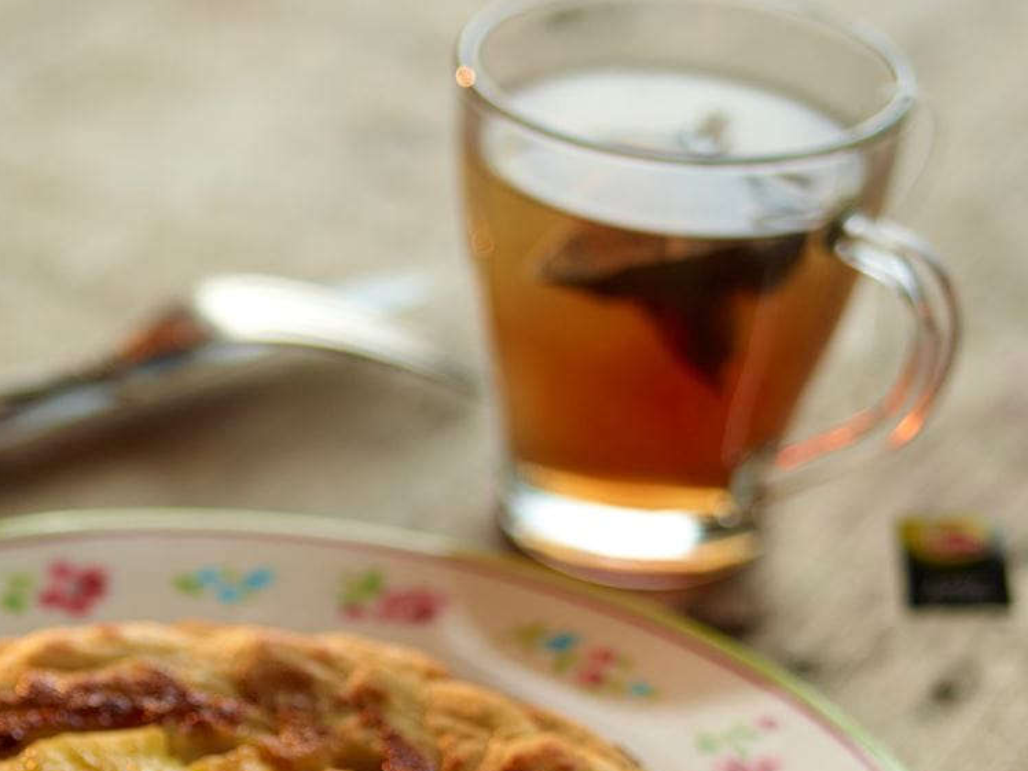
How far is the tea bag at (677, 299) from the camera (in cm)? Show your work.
Edges: (545, 267), (800, 266)
Actual span: about 5.4 cm
Span in pixels = sqrt((800 - 545)^2 + (267 - 266)^2) = 255 px
Focal length: about 3340 px
Depth = focal length * actual span / span in pixels = 3340 * 5.4 / 255 = 70.7 cm
